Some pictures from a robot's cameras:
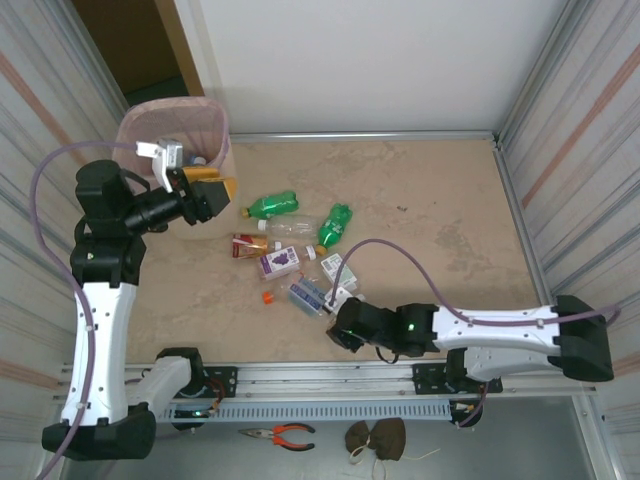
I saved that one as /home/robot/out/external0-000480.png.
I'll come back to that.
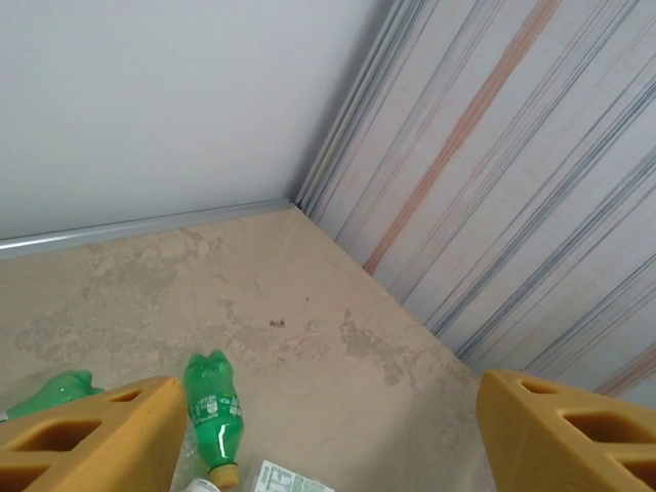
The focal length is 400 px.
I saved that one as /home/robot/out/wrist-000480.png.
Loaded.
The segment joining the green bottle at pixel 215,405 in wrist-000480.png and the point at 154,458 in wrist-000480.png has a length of 41.9 cm.
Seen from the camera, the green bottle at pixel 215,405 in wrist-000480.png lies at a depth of 46.1 cm.
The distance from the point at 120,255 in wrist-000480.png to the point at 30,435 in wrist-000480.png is 64.9 cm.
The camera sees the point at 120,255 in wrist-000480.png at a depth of 65.1 cm.
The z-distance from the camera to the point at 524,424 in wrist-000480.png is 7.3 cm.
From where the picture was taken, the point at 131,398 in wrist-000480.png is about 8.0 cm away.
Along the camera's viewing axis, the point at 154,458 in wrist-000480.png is 7.9 cm out.
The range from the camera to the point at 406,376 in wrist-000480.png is 73.0 cm.
